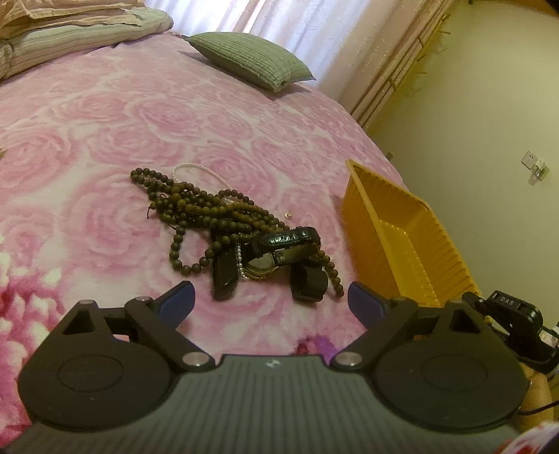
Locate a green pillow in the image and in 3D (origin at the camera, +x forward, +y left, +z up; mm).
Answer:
[251, 58], at (728, 70, 524)

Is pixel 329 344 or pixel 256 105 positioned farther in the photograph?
pixel 256 105

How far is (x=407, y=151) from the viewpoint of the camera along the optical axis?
5.758 ft

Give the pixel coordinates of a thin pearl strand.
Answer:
[198,172]

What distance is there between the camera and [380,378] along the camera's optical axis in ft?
0.162

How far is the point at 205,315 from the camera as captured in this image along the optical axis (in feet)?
0.571

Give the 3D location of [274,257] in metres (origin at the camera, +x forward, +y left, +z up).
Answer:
(0.233, -0.001, -0.033)

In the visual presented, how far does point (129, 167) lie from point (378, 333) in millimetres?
269

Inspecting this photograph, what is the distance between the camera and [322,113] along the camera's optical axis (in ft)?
2.874

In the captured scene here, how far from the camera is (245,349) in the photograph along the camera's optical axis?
167 millimetres

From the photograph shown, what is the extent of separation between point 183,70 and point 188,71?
15mm

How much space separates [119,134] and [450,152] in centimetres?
176.9

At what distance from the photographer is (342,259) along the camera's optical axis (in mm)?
302

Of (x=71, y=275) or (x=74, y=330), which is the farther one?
(x=71, y=275)

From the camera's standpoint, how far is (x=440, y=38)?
1.418 metres

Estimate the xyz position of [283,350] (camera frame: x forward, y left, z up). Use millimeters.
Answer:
(181, -8, -99)

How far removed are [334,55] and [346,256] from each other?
71.09 inches

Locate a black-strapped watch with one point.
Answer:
(279,251)

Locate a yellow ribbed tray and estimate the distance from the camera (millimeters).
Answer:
(402, 241), 410 millimeters

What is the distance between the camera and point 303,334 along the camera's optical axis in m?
0.200

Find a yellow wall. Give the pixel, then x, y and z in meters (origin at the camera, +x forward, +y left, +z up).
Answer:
(472, 121), at (1.219, -1.275, 0.633)

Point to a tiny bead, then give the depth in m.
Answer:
[288, 214], 0.313 m

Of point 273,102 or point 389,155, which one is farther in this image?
point 389,155
